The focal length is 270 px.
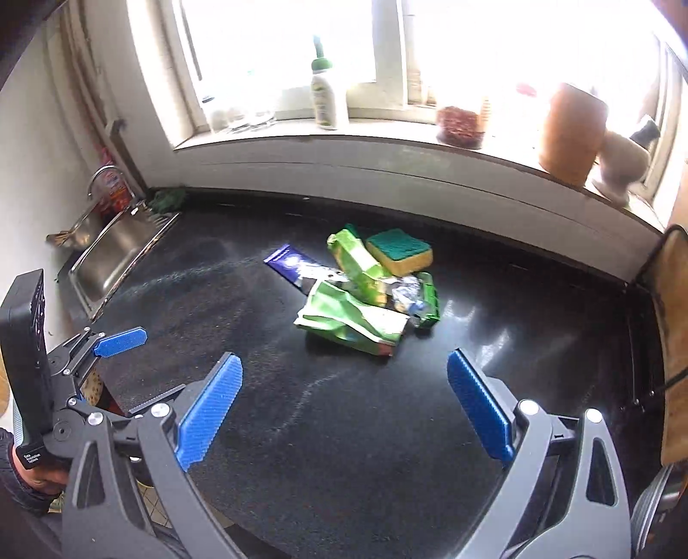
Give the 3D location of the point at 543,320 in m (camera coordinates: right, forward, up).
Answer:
(0.302, 0.318, -0.060)

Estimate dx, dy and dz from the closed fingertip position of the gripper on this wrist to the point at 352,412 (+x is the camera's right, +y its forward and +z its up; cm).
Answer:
(0.6, 15.5, -11.8)

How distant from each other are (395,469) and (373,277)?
0.772ft

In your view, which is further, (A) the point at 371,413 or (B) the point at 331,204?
(B) the point at 331,204

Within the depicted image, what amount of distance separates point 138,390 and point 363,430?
369mm

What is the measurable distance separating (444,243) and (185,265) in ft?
1.671

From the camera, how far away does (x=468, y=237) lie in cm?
39.4

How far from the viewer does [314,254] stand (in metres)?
0.451

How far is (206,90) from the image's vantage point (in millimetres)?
399

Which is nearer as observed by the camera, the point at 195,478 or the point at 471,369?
the point at 471,369

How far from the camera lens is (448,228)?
40.2 centimetres

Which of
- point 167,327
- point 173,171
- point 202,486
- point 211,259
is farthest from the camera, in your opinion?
point 173,171

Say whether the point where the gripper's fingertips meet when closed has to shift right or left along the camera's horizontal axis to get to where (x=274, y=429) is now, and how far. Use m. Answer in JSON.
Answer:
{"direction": "left", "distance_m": 0.089}

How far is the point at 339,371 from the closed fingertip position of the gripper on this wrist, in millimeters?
205

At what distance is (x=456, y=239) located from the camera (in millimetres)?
410

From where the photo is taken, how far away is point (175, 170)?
60.1cm

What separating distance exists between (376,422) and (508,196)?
35.6 centimetres

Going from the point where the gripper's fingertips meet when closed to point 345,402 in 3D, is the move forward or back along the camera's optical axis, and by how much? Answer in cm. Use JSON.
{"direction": "forward", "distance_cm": 16.3}

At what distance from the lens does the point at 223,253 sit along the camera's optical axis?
1.595 feet

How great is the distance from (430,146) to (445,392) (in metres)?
0.328

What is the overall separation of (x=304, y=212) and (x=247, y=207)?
166 millimetres

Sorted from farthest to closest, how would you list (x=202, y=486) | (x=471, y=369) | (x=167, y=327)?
(x=167, y=327) → (x=202, y=486) → (x=471, y=369)

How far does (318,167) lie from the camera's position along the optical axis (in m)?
0.436

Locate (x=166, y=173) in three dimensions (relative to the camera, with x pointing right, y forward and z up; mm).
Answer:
(-557, 626, 337)

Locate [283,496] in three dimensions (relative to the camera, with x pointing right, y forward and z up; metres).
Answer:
(-0.073, 0.222, -0.246)

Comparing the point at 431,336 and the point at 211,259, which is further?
the point at 211,259

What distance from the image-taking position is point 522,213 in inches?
12.93
